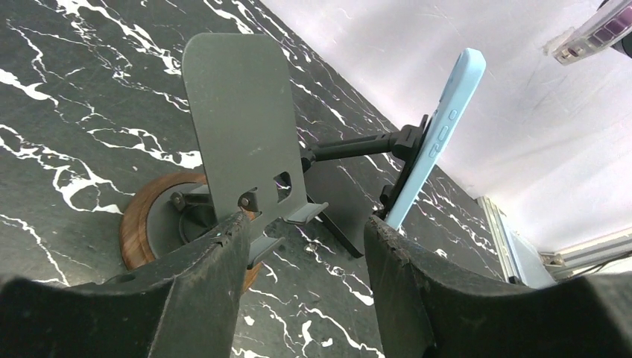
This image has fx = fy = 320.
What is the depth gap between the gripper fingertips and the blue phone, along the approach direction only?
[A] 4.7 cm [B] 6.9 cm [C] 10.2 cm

C

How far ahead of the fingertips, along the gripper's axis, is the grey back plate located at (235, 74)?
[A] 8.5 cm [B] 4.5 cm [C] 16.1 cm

B

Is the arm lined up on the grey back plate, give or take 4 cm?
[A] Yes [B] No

B

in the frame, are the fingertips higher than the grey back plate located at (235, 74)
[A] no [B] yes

A

